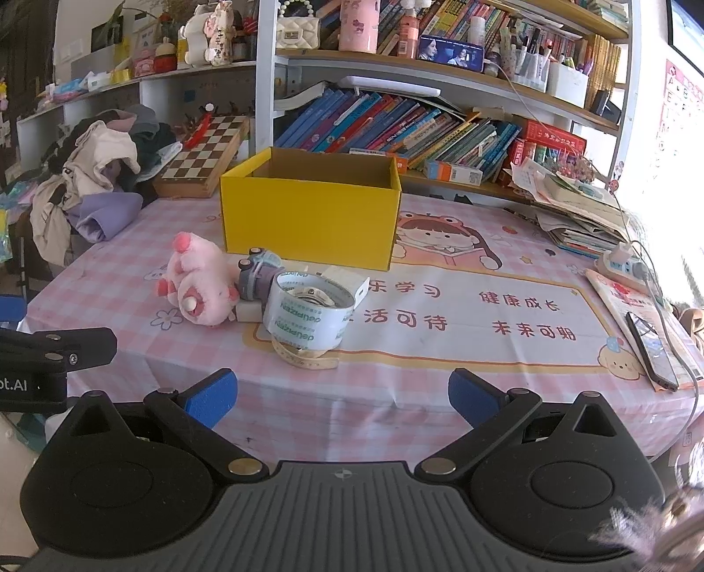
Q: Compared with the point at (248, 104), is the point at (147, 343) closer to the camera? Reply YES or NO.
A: YES.
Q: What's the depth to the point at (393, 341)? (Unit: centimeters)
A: 34.3 centimetres.
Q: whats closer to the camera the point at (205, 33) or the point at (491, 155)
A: The point at (205, 33).
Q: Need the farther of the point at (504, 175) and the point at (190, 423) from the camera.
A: The point at (504, 175).
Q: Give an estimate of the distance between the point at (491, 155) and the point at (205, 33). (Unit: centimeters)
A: 76.9 centimetres.
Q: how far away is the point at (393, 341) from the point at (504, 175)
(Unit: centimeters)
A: 68.8 centimetres.
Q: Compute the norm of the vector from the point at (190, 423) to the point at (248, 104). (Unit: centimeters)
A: 107.6 centimetres.
